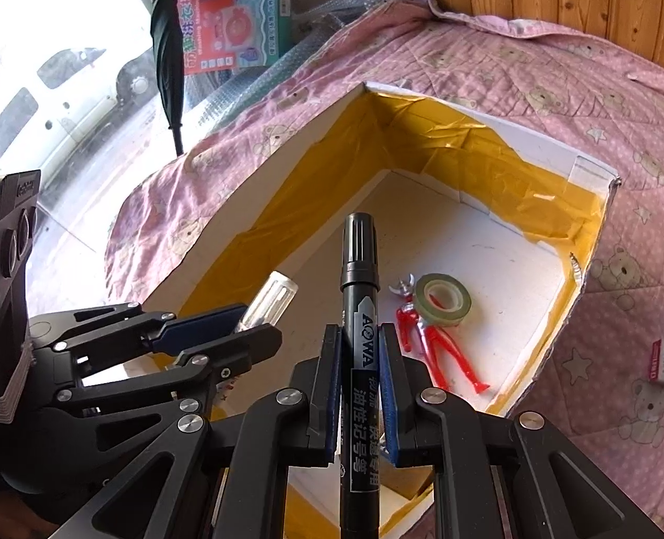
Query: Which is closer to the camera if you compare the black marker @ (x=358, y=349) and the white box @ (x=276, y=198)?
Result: the black marker
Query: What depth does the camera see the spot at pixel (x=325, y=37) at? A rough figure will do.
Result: approx. 49 centimetres
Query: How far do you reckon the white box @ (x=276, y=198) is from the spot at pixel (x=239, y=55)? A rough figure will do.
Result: approx. 51 centimetres
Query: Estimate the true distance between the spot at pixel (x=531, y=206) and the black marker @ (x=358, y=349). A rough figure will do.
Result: approx. 19 centimetres
